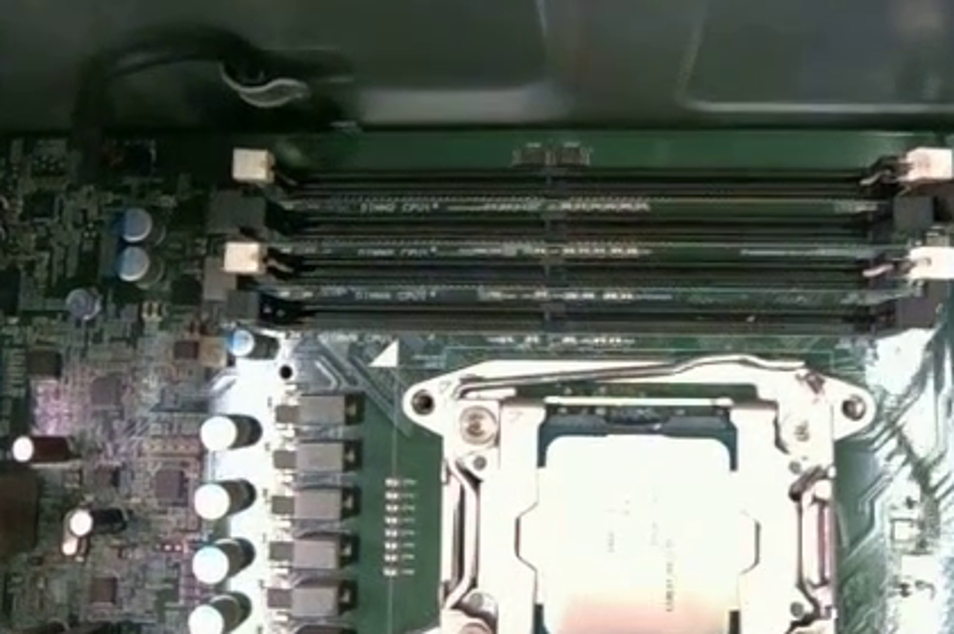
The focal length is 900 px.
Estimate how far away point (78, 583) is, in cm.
20.1
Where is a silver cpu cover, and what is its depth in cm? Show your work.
Location: (640, 506)
Edges: (443, 536), (832, 536)
Size in pixels = 832 - 443 = 389 px
Real size ~ 8.2 cm
Distance from the camera = focal length * real size / size in pixels = 900 * 8.2 / 389 = 19.0 cm
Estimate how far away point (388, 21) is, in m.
0.163
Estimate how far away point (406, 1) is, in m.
0.154
